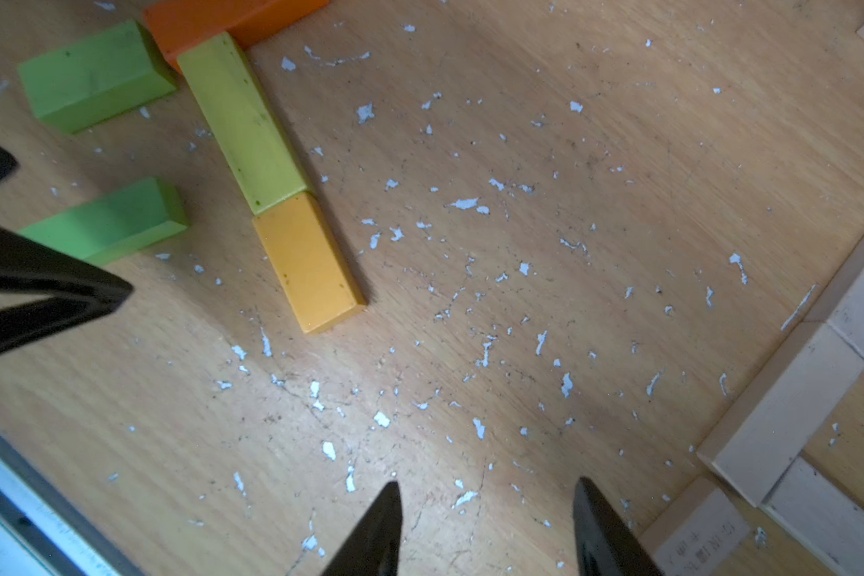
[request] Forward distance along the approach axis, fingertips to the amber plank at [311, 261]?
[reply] approximately 0.095 metres
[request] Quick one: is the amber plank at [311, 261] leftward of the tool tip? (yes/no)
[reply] yes
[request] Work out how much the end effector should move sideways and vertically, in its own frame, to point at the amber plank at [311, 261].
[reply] 0.082 metres left, 0.029 metres up
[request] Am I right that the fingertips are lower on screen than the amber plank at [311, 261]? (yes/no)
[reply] yes
